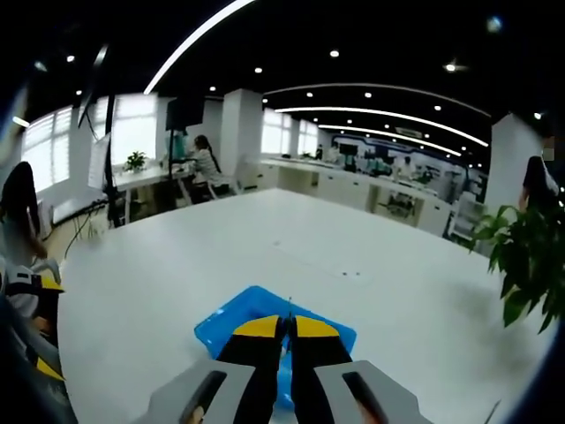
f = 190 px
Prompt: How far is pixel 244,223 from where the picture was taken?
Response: 61.9 centimeters.

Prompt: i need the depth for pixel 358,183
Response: 237.7 centimeters.

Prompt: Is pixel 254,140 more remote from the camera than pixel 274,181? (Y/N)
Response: Y.

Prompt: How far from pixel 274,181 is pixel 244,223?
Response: 282.6 centimeters.

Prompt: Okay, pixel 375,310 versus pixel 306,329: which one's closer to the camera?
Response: Pixel 306,329.

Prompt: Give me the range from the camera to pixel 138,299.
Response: 25.0 centimeters.

